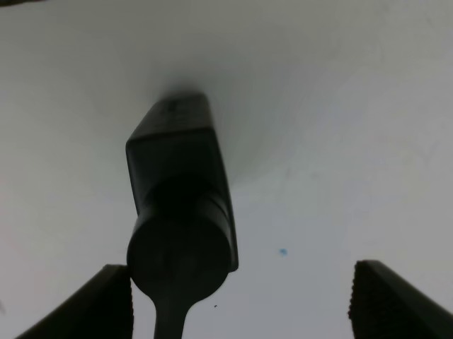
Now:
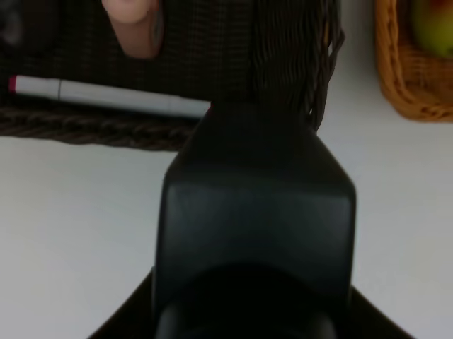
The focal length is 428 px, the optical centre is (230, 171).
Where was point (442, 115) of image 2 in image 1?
out of view
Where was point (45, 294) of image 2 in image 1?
out of view
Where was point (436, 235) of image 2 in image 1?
out of view
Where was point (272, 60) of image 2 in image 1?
out of view
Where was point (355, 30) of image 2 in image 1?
out of view
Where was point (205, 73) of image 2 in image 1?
out of view
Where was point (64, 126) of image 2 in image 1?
out of view
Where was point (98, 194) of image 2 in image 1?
[4, 91]
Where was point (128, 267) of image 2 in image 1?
[78, 184]
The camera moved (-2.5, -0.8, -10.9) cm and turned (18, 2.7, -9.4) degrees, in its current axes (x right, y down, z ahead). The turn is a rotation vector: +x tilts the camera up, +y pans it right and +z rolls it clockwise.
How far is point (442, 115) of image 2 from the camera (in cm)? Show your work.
Match in image 1: out of view, so can't triangulate
Depth: about 30.2 cm
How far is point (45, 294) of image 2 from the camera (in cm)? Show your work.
Match in image 1: out of view, so can't triangulate
Depth: about 33.7 cm
